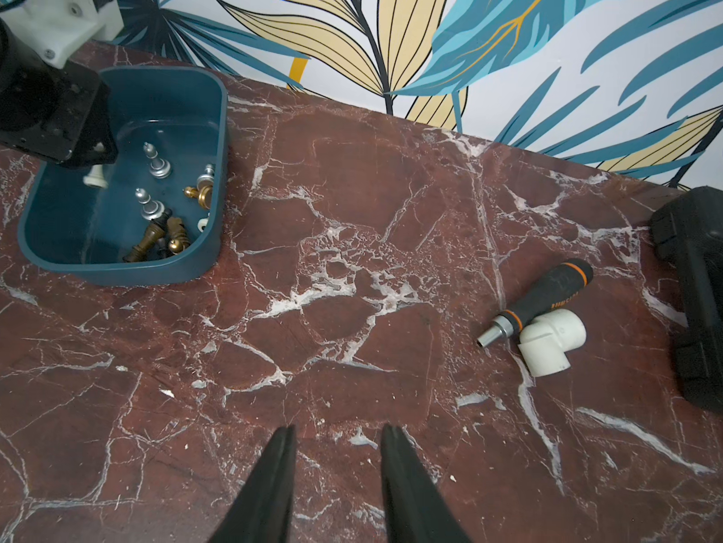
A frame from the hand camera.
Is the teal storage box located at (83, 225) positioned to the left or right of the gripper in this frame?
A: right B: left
B: left
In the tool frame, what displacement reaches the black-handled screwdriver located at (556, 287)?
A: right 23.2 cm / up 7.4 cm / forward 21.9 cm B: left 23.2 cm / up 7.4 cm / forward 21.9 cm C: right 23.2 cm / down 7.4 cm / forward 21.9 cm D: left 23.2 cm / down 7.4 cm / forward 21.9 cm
C: right 23.2 cm / down 7.4 cm / forward 21.9 cm
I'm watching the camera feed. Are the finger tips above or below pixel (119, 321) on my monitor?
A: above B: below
B: below
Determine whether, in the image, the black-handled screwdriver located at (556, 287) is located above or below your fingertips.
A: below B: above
B: above
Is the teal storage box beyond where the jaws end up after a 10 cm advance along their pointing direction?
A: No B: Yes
B: Yes
